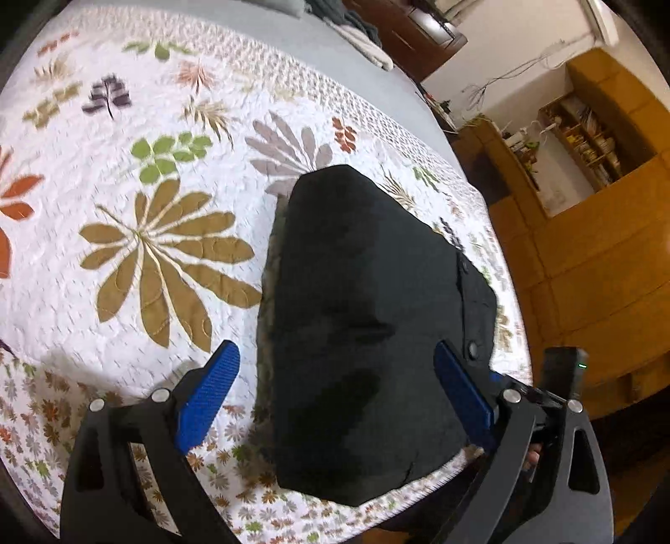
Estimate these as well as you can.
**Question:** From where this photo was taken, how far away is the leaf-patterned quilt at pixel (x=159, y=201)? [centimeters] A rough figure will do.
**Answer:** approx. 15 cm

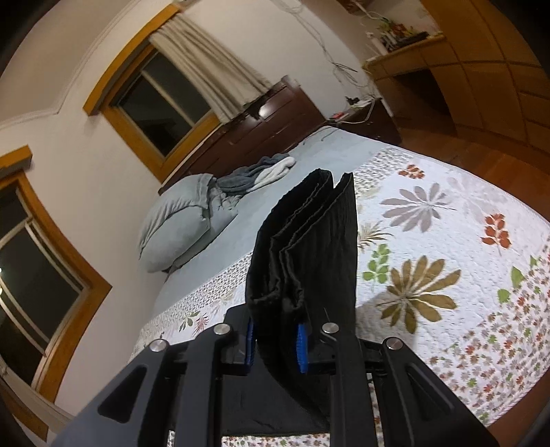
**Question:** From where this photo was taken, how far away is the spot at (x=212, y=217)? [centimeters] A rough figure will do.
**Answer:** approx. 135 cm

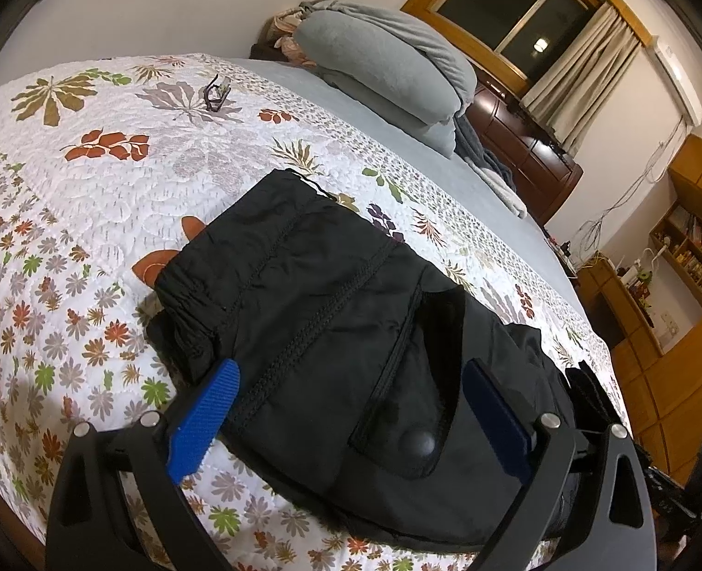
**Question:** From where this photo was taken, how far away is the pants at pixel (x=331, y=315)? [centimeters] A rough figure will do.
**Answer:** approx. 14 cm

